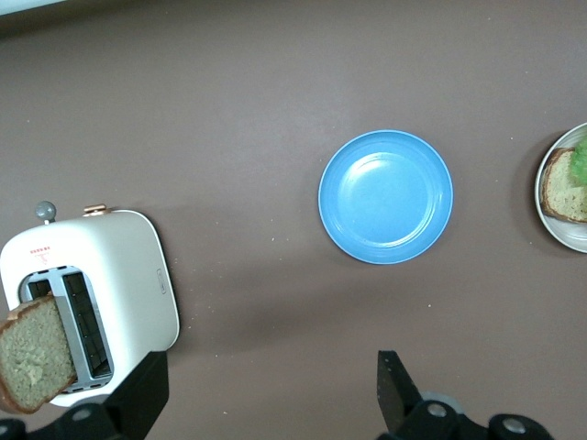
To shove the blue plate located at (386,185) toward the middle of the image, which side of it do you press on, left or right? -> right
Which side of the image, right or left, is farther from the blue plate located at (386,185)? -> left
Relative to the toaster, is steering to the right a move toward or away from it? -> away from
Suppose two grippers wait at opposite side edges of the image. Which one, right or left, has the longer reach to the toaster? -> right
